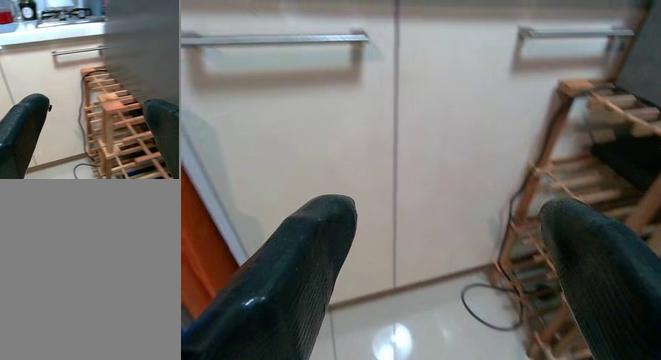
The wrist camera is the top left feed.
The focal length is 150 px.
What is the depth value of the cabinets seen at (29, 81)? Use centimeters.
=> It's roughly 56.8 cm from the lens.
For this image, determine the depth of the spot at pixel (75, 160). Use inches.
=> 35.5 in.
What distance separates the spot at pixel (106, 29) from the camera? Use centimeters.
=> Roughly 48.2 cm.
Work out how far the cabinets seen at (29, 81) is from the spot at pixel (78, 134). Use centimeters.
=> About 39.6 cm apart.
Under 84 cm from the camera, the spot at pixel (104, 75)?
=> yep
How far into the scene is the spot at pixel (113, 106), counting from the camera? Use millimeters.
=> Maybe 389 mm.
